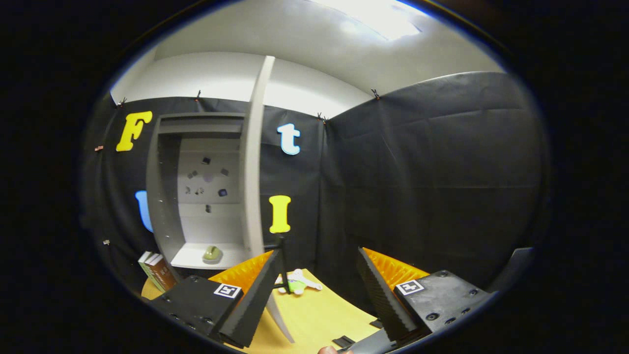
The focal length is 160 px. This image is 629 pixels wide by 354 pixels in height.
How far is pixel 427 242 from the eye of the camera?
55.5cm

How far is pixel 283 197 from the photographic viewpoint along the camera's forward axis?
116.8cm

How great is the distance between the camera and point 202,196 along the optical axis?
0.648 m

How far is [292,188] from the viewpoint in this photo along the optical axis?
120.4 cm

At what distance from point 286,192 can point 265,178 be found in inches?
8.09

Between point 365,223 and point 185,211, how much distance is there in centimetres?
102.1

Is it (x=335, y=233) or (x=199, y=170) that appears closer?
(x=199, y=170)

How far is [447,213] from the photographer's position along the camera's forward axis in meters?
0.492

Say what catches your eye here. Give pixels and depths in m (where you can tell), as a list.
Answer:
- small toy (297, 282): 0.693 m
- grey cabinet (167, 206)
- yellow tabletop (319, 314)

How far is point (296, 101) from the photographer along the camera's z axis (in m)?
1.247

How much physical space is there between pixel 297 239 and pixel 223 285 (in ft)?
4.189

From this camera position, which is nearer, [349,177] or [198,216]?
[198,216]

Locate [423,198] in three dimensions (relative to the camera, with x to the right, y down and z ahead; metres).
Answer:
(0.458, 0.077, 0.598)

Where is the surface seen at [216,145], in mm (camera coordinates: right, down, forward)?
(-518, -220, 683)

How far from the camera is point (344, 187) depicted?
1.128 metres

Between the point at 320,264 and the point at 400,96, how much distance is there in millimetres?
1617

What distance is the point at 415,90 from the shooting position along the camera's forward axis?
0.547 metres

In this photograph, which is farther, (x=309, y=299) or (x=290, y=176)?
(x=290, y=176)
